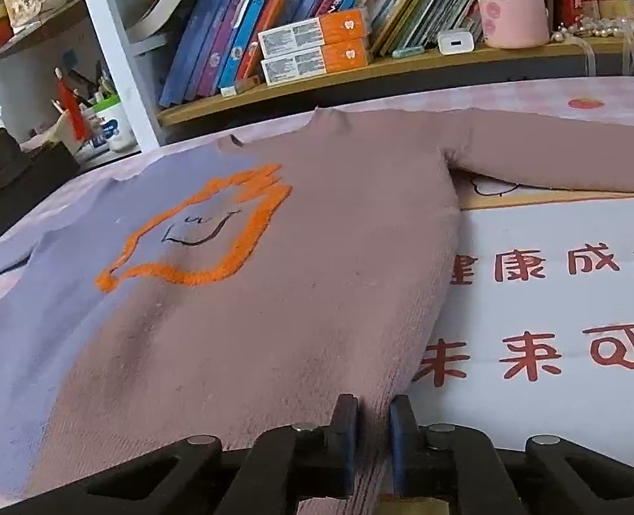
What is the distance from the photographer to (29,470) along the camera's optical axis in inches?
6.79

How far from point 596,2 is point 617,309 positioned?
1.946 ft

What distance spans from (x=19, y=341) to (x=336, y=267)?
8.70 inches

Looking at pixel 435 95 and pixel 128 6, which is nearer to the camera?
pixel 435 95

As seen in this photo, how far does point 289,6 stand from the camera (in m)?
0.639

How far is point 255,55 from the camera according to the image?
0.683m

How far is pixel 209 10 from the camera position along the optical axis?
0.671 meters

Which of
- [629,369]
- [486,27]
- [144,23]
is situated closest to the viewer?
[629,369]

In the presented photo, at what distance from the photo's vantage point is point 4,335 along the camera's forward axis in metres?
0.286

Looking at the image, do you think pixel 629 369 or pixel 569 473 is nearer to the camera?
pixel 569 473

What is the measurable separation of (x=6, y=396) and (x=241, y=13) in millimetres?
627

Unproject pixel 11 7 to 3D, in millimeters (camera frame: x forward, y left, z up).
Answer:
(636, 556, 453)

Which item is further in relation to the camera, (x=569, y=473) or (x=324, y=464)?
(x=324, y=464)

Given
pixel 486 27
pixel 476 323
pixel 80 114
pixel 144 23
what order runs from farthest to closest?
pixel 80 114, pixel 144 23, pixel 486 27, pixel 476 323

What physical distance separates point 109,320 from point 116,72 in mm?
568

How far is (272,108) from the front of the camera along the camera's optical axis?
0.686 metres

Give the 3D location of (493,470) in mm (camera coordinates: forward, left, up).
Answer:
(72, -30, -36)

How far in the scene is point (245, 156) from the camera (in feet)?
1.486

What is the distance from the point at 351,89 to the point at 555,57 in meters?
0.283

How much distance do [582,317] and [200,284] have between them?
0.197 meters

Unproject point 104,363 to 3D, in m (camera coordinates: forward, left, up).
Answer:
(0.213, 0.105, -0.049)

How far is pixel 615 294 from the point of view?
186mm

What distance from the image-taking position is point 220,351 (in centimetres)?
20.1
